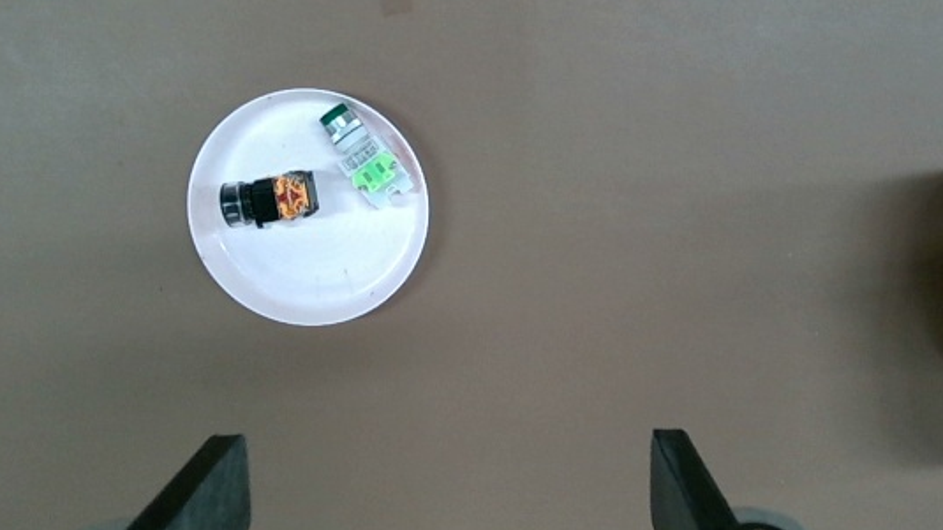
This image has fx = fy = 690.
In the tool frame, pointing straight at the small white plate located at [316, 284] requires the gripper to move down.
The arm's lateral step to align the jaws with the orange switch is 6.3 inches to the left.
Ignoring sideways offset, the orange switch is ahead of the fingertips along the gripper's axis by 13.8 inches.
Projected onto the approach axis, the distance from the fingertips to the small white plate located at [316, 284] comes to 15.0 inches.
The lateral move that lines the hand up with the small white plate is 5.4 inches to the left.
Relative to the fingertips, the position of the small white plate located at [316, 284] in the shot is higher.
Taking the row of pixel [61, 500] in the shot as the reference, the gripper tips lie above it.
